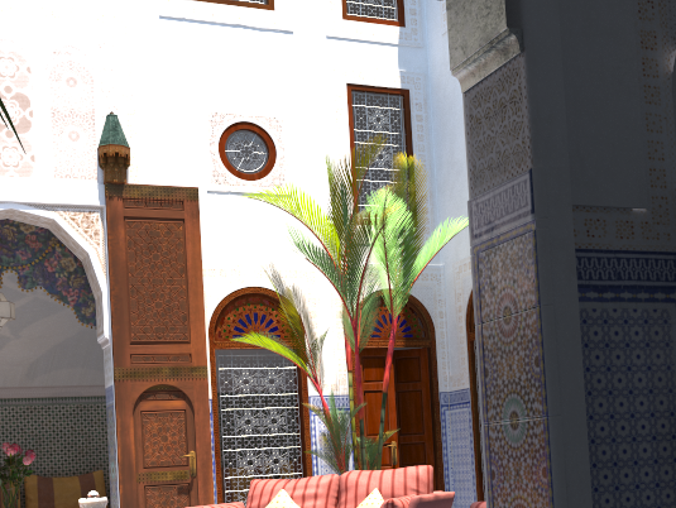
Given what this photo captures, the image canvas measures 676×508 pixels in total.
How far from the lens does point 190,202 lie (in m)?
7.14

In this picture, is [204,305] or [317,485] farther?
[204,305]

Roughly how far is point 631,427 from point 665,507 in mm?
218

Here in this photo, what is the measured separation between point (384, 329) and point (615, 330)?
4.91 m

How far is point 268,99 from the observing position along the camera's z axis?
7.56 meters

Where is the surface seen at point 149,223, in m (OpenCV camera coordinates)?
(-1.16, -0.18, 7.03)

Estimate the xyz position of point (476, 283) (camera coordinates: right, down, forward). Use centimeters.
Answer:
(32, 7, 254)

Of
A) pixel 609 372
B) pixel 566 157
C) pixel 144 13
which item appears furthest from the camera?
pixel 144 13

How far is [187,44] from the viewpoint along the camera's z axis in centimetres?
743

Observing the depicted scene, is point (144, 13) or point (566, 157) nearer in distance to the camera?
point (566, 157)

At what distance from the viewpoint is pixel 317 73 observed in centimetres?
773

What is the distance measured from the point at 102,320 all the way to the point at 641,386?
15.6ft

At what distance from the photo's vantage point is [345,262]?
682 centimetres

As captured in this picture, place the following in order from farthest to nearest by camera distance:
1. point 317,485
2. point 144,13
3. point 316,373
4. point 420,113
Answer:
point 420,113 > point 144,13 > point 316,373 > point 317,485

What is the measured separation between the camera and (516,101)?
2.41m

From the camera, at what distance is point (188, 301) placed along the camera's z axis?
276 inches

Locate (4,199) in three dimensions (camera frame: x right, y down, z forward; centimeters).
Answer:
(-196, -30, 679)

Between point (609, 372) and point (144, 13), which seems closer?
point (609, 372)

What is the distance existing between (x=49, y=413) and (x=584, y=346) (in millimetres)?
6951

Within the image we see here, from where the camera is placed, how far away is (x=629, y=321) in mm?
2688

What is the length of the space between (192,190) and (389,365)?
1.71 meters

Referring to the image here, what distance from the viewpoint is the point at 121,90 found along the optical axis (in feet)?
23.6

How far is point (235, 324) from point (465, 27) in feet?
15.8
